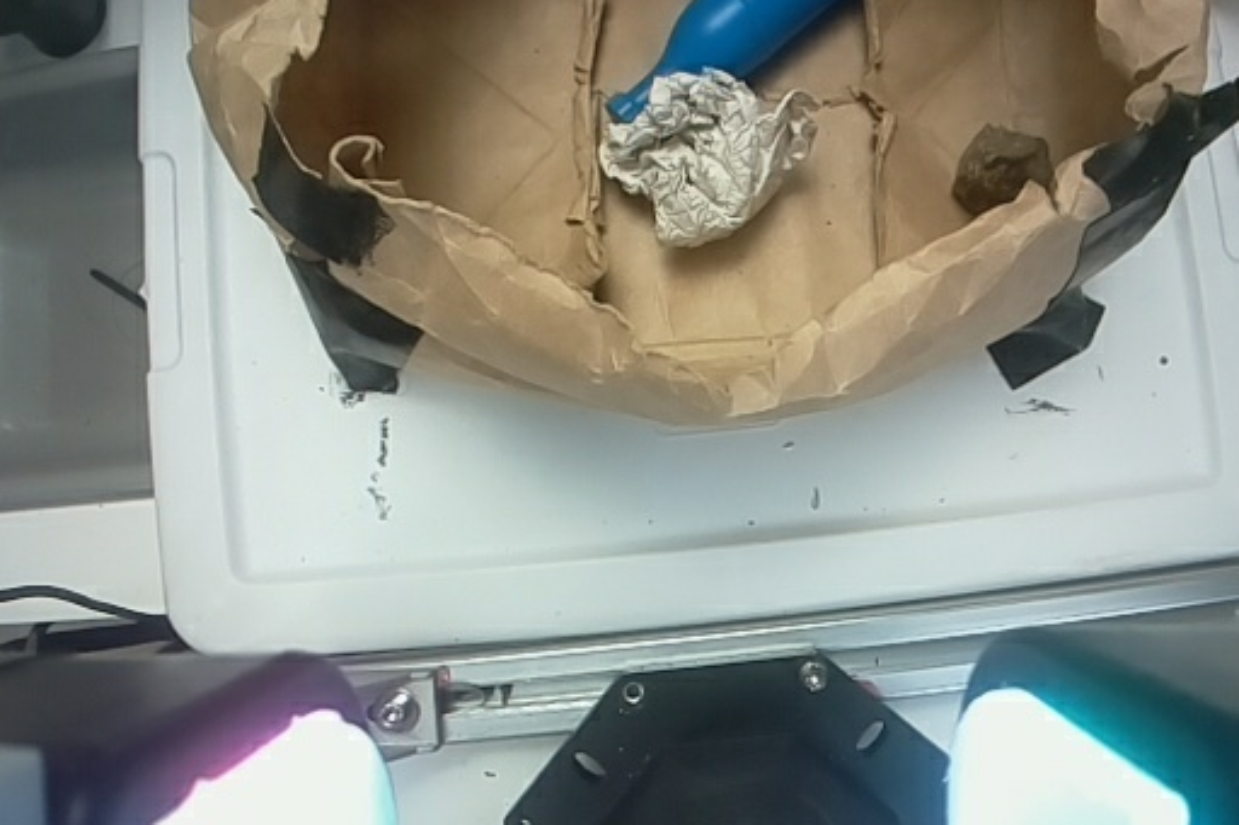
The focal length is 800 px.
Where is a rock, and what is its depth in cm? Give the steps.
Position in the image: (1003, 168)
Endpoints: (954, 180), (1047, 147)
Size in pixels = √((1047 - 954)² + (180 - 147)²) = 99 px
Actual size ≈ 3.2 cm
Depth = focal length · actual size / size in pixels = 800 · 3.2 / 99 = 25.9 cm
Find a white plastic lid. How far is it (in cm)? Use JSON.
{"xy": [702, 485], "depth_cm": 28.6}
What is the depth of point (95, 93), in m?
0.33
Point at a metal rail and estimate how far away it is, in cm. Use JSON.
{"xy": [923, 639], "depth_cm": 28.1}
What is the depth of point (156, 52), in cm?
30.8
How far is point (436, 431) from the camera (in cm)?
29.0
